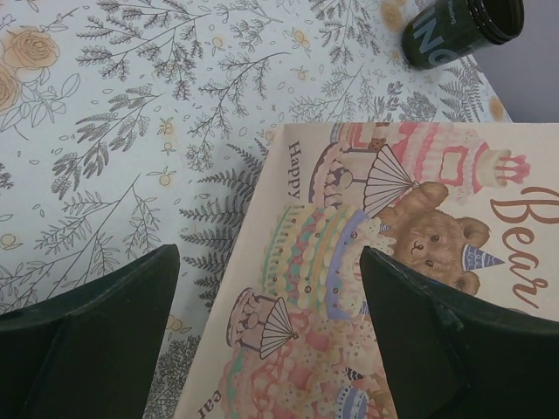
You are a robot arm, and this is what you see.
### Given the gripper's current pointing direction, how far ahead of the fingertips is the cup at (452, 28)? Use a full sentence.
Looking down the gripper's axis, the fingertips are behind the cup at (452, 28) by 0.303 meters.

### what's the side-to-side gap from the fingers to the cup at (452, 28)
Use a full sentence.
Centering the tool tip on the cup at (452, 28) calls for a sideways translation of 0.192 meters to the right.

